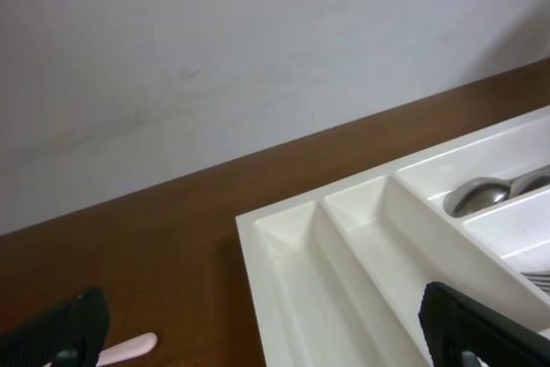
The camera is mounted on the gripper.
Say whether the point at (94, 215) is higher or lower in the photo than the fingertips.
In the photo, the point at (94, 215) appears higher than the fingertips.
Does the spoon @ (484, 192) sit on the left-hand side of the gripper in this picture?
no
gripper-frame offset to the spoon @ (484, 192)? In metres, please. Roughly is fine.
In the end effector's frame, the offset from the fingertips to the spoon @ (484, 192) is 0.23 m right, 0.09 m down and 0.24 m forward.
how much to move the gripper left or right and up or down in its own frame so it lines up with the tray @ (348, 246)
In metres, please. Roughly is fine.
The alignment correction needed for the tray @ (348, 246) in the gripper frame is 0.07 m right and 0.11 m down.
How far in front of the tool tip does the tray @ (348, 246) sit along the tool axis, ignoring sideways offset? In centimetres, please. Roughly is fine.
Measured along the approach axis, the fingertips are short of the tray @ (348, 246) by 17 cm.
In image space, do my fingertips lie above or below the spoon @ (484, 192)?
The fingertips appear below the spoon @ (484, 192) in the photo.
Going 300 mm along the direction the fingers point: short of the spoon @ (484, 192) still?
no
